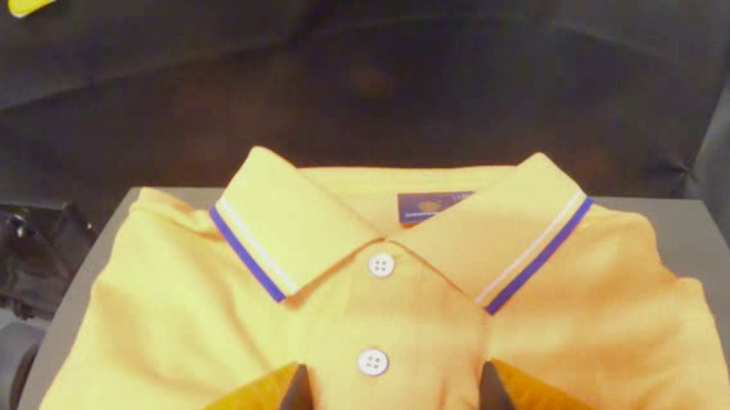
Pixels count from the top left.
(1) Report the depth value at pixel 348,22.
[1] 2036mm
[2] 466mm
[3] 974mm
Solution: 2
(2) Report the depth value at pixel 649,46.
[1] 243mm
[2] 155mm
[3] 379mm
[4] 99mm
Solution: 3
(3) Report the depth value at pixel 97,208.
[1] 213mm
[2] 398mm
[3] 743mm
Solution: 3
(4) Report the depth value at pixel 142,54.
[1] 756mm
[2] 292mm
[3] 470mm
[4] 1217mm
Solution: 3
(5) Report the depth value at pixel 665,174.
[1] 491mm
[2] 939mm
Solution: 1
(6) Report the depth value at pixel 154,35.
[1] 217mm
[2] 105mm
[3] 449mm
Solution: 3
